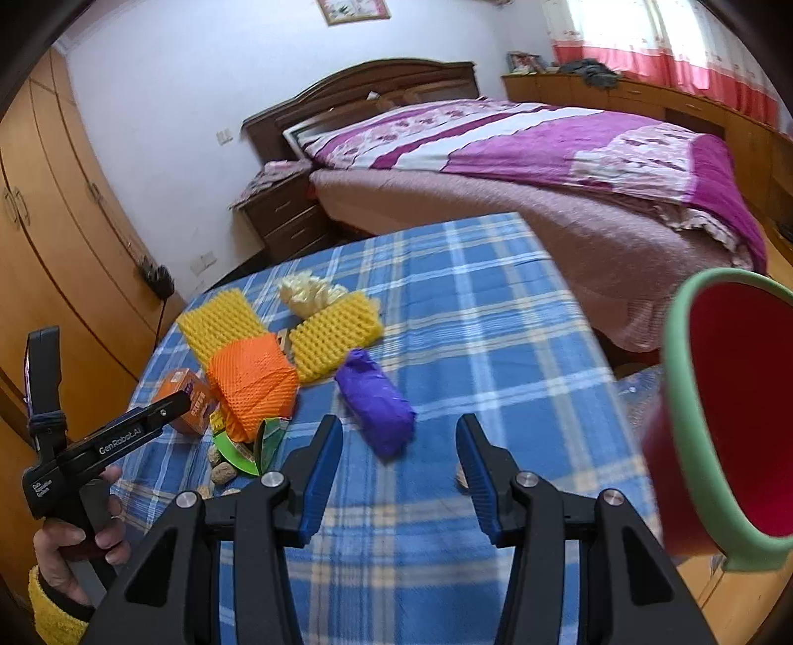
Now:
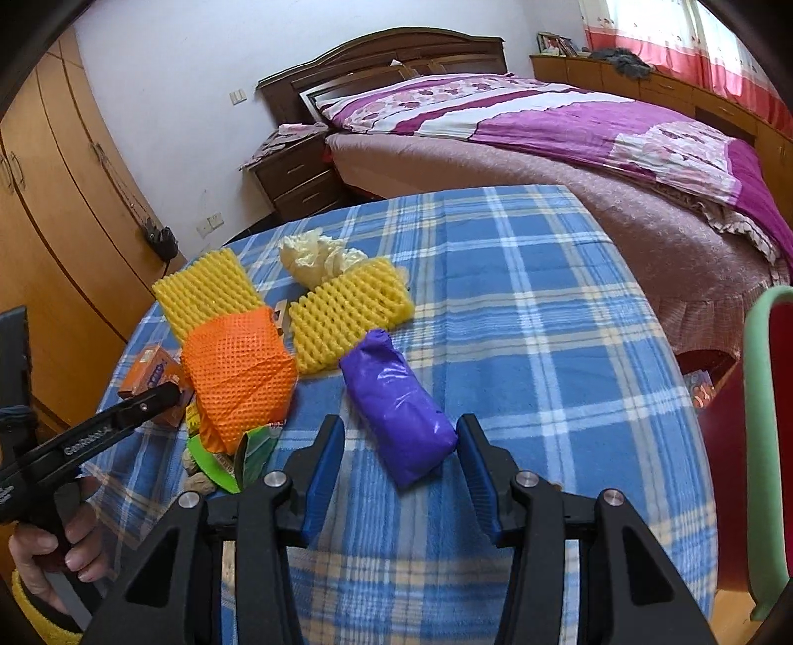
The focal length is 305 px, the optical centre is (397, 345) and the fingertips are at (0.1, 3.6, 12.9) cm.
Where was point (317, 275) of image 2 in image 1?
[309, 308]
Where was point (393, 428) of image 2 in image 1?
[372, 415]
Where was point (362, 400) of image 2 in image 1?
[350, 399]
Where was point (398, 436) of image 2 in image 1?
[375, 420]
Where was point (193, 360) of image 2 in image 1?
[219, 373]
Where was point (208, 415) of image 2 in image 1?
[234, 411]
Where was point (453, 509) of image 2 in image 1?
[413, 466]
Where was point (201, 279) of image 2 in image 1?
[216, 313]
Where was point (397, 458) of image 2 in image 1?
[375, 436]
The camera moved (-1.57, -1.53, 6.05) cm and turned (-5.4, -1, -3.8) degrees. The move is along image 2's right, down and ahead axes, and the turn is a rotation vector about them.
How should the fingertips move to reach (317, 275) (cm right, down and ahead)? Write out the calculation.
Match in image 1: (309, 308)
Lens distortion: small
With the camera's turn undone = (309, 308) rotated by (5.4, 1, 3.8) degrees = (317, 273)
Shift in y = 273 - 275 = -2 px, too small to triangulate
Depth by eye ≈ 21.6 cm
Right of the camera ≈ -5.9 cm
Down from the camera ≈ -5.1 cm
Offset = (right, down, depth) - fingertips = (-5.9, -5.1, 21.6) - (0.1, 3.6, 12.9) = (-6.0, -8.7, 8.7) cm
Between the fingers? no
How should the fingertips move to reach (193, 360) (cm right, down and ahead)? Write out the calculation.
Match in image 1: (219, 373)
Lens distortion: too large to triangulate
Depth by eye ≈ 14.5 cm
Right of the camera ≈ -11.6 cm
Down from the camera ≈ 0.9 cm
Offset = (right, down, depth) - fingertips = (-11.6, 0.9, 14.5) - (0.1, 3.6, 12.9) = (-11.7, -2.7, 1.6) cm
Between the fingers? no
